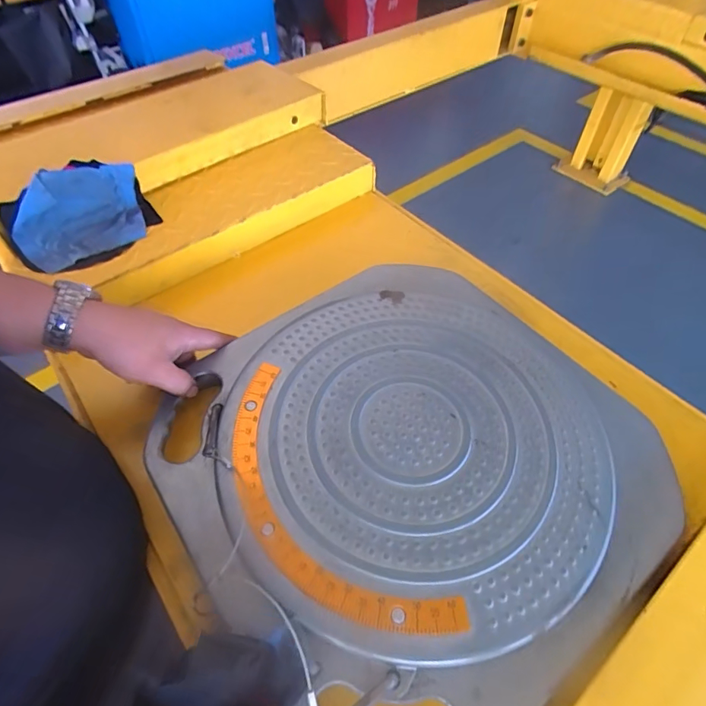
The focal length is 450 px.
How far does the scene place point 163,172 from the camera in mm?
604

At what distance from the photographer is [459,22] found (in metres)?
1.10

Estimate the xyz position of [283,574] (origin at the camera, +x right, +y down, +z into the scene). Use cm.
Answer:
(-5.0, 15.9, 33.2)

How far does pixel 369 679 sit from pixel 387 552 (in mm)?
78

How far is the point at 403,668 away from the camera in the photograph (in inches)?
12.03

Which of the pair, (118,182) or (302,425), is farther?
(118,182)

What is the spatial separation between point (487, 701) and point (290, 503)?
18.4 centimetres

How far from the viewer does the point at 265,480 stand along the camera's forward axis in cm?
37.2

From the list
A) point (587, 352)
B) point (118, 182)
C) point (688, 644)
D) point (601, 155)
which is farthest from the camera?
point (601, 155)

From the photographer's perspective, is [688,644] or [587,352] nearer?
[688,644]

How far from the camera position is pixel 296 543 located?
1.125ft

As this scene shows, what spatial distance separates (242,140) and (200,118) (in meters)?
0.08

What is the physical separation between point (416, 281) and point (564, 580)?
1.048ft

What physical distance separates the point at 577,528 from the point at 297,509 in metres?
0.21

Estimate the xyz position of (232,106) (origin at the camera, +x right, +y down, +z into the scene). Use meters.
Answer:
(-0.179, -0.369, 0.663)

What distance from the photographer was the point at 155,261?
53.4cm

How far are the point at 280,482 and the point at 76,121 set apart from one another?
28.85 inches

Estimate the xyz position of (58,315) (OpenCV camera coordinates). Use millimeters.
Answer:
(-245, -31, 375)

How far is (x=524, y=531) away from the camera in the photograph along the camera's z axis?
349mm

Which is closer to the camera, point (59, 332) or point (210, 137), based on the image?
point (59, 332)

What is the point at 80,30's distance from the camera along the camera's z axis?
1833 millimetres

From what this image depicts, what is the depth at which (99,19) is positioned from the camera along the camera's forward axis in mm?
1948

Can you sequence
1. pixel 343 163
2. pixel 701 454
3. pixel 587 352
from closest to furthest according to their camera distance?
pixel 701 454 → pixel 587 352 → pixel 343 163
